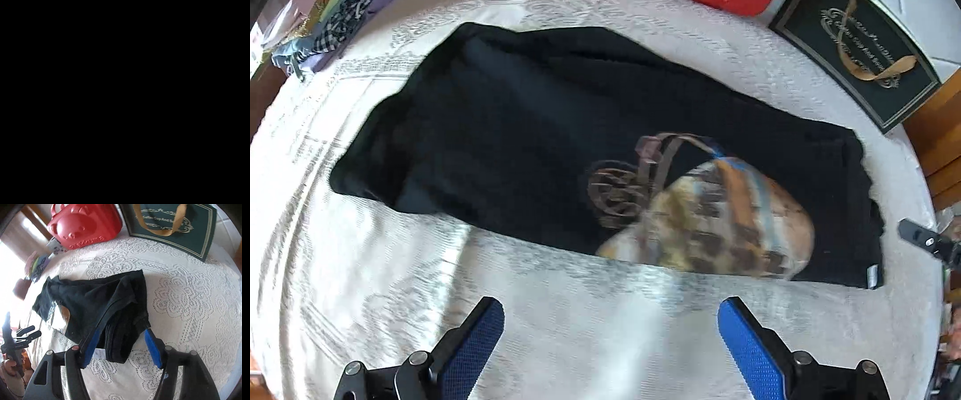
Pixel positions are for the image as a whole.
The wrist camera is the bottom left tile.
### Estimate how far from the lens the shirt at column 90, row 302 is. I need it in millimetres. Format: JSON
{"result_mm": 205}

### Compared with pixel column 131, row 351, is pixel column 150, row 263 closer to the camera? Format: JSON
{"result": false}

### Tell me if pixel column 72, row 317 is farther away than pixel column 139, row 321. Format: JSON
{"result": true}

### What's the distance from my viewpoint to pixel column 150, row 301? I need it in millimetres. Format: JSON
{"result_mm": 174}

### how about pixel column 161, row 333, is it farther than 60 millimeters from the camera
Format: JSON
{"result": true}

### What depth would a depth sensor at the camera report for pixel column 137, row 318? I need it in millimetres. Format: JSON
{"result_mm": 163}

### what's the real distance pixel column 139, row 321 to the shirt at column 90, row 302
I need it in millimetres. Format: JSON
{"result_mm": 115}

